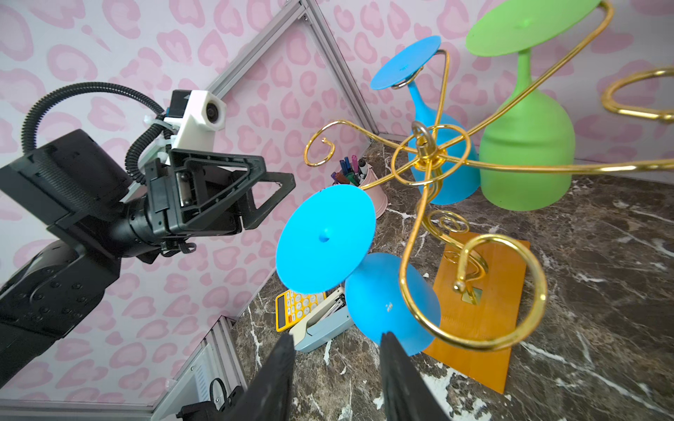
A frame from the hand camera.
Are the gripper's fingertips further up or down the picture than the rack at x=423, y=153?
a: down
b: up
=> a
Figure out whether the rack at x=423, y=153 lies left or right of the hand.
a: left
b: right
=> b
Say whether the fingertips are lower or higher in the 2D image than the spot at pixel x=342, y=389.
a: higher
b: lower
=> a
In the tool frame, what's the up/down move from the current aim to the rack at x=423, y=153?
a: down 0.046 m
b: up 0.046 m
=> b
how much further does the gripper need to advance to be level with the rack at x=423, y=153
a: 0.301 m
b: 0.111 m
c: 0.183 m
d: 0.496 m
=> b
